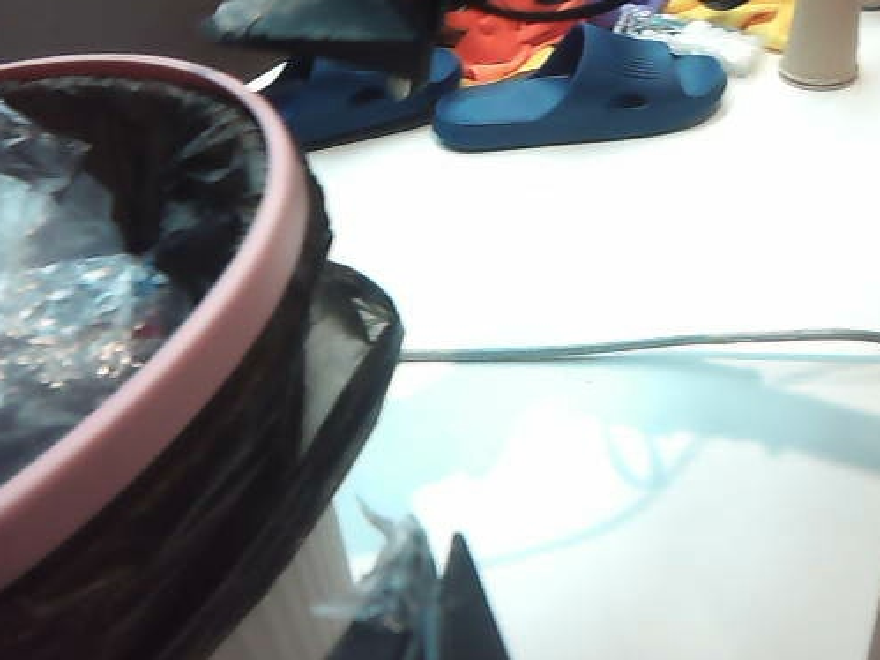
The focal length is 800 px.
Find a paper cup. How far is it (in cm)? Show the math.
Position in the image: (820, 59)
Edges: (794, 22), (857, 27)
Apparent size = sqrt((857 - 794)^2 + (27 - 22)^2) = 63 px
Physical size ≈ 5.7 cm
Distance = focal length * physical size / apparent size = 800 * 5.7 / 63 = 72.4 cm
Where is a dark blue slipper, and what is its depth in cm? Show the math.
Position in the image: (609, 85)
Edges: (446, 95), (722, 71)
Apparent size = sqrt((722 - 446)^2 + (95 - 71)^2) = 277 px
Physical size ≈ 26.8 cm
Distance = focal length * physical size / apparent size = 800 * 26.8 / 277 = 77.4 cm
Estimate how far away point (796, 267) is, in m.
0.571
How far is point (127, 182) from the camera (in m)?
0.292
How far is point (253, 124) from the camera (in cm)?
24.9
